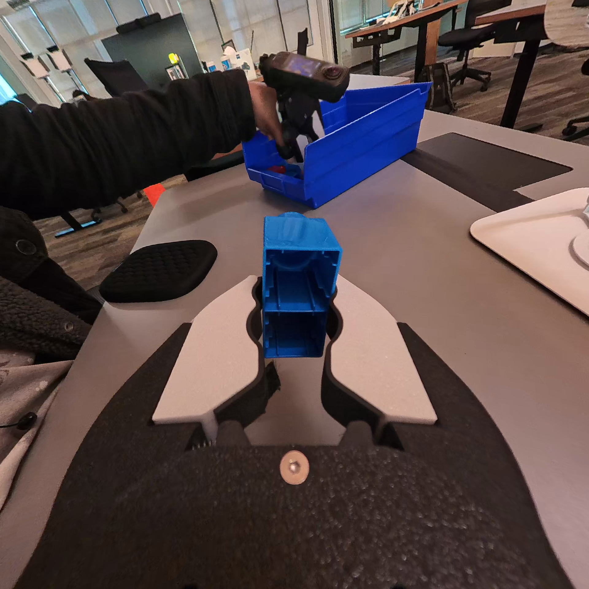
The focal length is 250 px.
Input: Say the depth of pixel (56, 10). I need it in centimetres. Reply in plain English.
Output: The camera depth at pixel (56, 10) is 431.2 centimeters.
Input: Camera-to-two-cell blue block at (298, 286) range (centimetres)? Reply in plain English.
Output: From the viewpoint of this photo, the two-cell blue block at (298, 286) is 12.4 centimeters away.
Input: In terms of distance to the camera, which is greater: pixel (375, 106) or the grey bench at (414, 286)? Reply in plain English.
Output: Between the grey bench at (414, 286) and pixel (375, 106), the one that lies farther from the camera is pixel (375, 106).
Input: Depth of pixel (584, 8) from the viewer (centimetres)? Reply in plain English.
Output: The photo places pixel (584, 8) at a depth of 19.1 centimeters.
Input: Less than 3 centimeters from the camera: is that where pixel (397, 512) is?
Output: Nope
